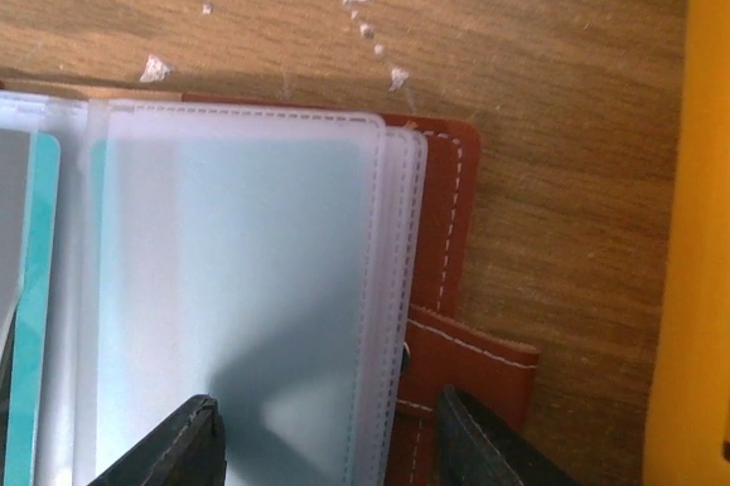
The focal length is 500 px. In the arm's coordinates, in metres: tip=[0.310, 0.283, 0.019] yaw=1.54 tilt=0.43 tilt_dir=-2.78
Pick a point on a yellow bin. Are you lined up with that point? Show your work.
Yellow bin: pixel (686, 455)
Going straight down, the gripper lands at: (331, 421)
Error right in the image ≈ 0.051 m
Error up in the image ≈ 0.008 m (measured in the arm's xy plane; from this camera angle, the point appears below the landing spot)
Image right, in the arm's axes = (cos(yaw), sin(yaw)) = (cos(1.54), sin(1.54)) = (0.031, 1.000)
Image up, in the arm's axes = (-sin(yaw), cos(yaw)) = (-1.000, 0.031)
Move = error right * image right + error up * image up = 0.051 * (0.031, 1.000) + 0.008 * (-1.000, 0.031) = (-0.006, 0.051) m
Goal = tip + move = (0.310, 0.283) + (-0.006, 0.051) = (0.304, 0.334) m
Distance to move = sqrt((-0.006)^2 + 0.051^2) = 0.051 m
Lined up (within 0.02 m)? 0.051 >= 0.02, so no
